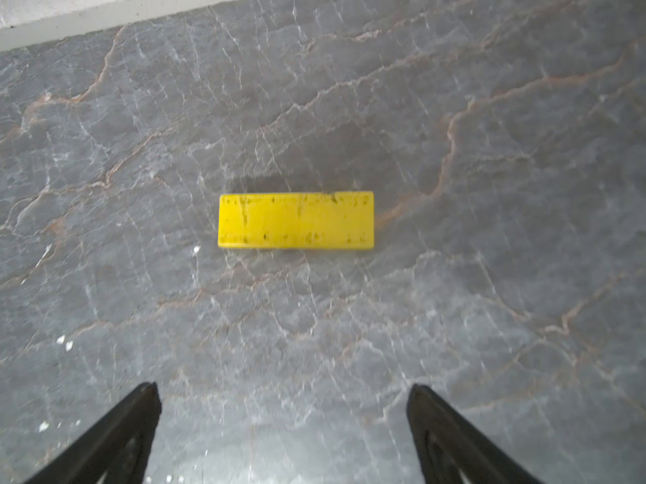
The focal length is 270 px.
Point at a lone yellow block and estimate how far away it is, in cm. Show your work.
Pixel: (296, 220)
Opposite edges: (218, 220), (374, 220)
Apparent size = 374 - 218 = 156 px
Actual size: about 9.0 cm
Distance = focal length * actual size / apparent size = 270 * 9.0 / 156 = 15.6 cm
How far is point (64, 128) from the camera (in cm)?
19.9
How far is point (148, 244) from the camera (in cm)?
18.2
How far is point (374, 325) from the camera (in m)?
0.159
